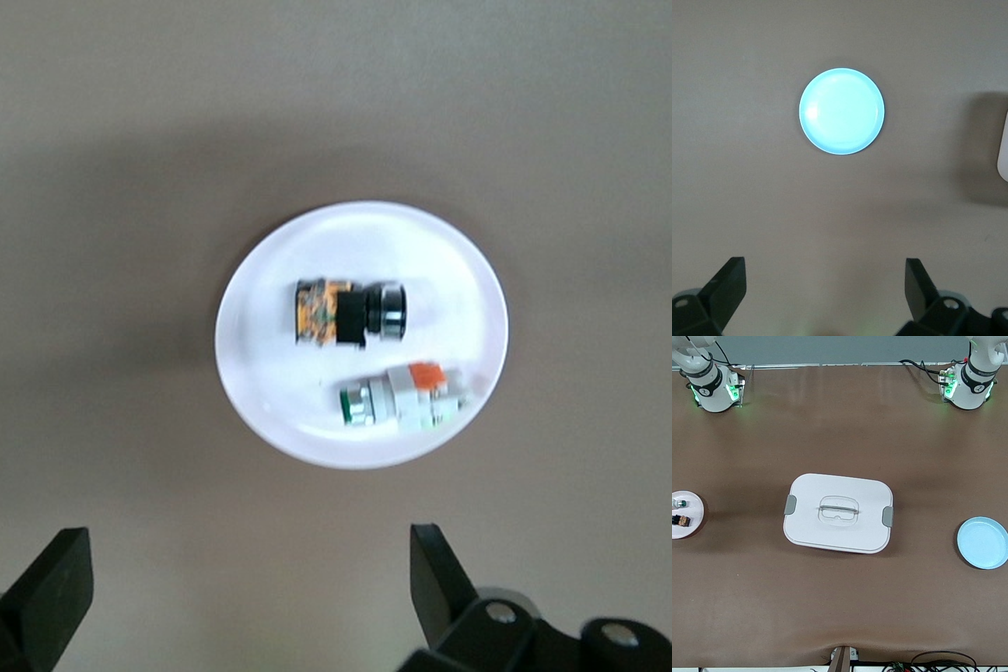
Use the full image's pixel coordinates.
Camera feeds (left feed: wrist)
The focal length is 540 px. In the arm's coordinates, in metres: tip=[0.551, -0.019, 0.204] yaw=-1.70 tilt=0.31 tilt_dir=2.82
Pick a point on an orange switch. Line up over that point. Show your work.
Orange switch: pixel (346, 312)
Going straight down, the gripper lands at: (284, 302)
Offset right in the image ≈ 0.039 m
Offset up in the image ≈ 0.002 m
Image right, in the arm's axes = (cos(yaw), sin(yaw)) = (cos(-1.70), sin(-1.70)) = (-0.129, -0.992)
Image up, in the arm's axes = (-sin(yaw), cos(yaw)) = (0.992, -0.129)
Move = offset right * image right + offset up * image up = 0.039 * (-0.129, -0.992) + 0.002 * (0.992, -0.129) = (-0.003, -0.039) m
Target = tip + move = (0.551, -0.019) + (-0.003, -0.039) = (0.548, -0.058) m
Length of the move = sqrt((-0.003)^2 + (-0.039)^2) = 0.039 m
Lined up already (within 0.02 m)? 0.039 >= 0.02, so no
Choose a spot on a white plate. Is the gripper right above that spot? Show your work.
White plate: pixel (451, 280)
Going straight down, the gripper lands at: (284, 302)
Offset right in the image ≈ 0.106 m
Offset up in the image ≈ 0.015 m
Image right, in the arm's axes = (cos(yaw), sin(yaw)) = (cos(-1.70), sin(-1.70)) = (-0.129, -0.992)
Image up, in the arm's axes = (-sin(yaw), cos(yaw)) = (0.992, -0.129)
Move = offset right * image right + offset up * image up = 0.106 * (-0.129, -0.992) + 0.015 * (0.992, -0.129) = (0.001, -0.107) m
Target = tip + move = (0.551, -0.019) + (0.001, -0.107) = (0.552, -0.126) m
Length of the move = sqrt(0.001^2 + (-0.107)^2) = 0.107 m
Lined up (within 0.02 m)? 0.107 >= 0.02, so no
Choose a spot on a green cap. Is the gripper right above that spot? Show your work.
Green cap: pixel (398, 396)
Going straight down, the gripper lands at: (284, 302)
Offset right in the image ≈ 0.073 m
Offset up in the image ≈ -0.051 m
Image right, in the arm's axes = (cos(yaw), sin(yaw)) = (cos(-1.70), sin(-1.70)) = (-0.129, -0.992)
Image up, in the arm's axes = (-sin(yaw), cos(yaw)) = (0.992, -0.129)
Move = offset right * image right + offset up * image up = 0.073 * (-0.129, -0.992) + (-0.051) * (0.992, -0.129) = (-0.060, -0.066) m
Target = tip + move = (0.551, -0.019) + (-0.060, -0.066) = (0.491, -0.085) m
Length of the move = sqrt((-0.060)^2 + (-0.066)^2) = 0.089 m
Lined up (within 0.02 m)? 0.089 >= 0.02, so no
